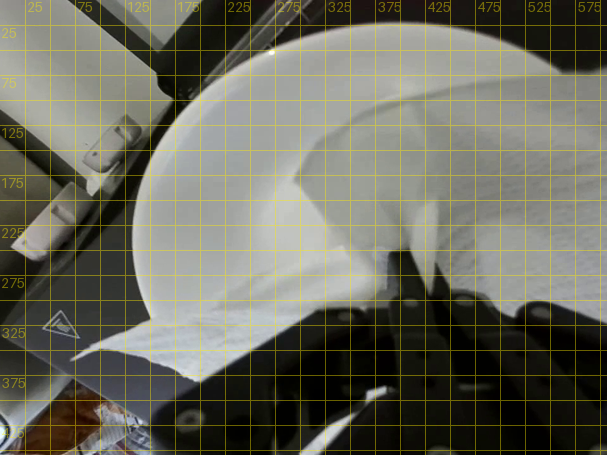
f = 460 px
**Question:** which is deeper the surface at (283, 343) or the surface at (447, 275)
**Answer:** The surface at (447, 275), by depth.

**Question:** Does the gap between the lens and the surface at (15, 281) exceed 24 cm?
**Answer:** yep

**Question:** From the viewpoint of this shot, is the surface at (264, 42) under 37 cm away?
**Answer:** yep

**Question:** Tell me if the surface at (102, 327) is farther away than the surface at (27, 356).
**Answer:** nope

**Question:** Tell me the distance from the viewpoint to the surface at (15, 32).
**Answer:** It's about 34.3 cm away.

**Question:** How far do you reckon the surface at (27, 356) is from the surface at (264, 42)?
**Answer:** roughly 24.7 cm

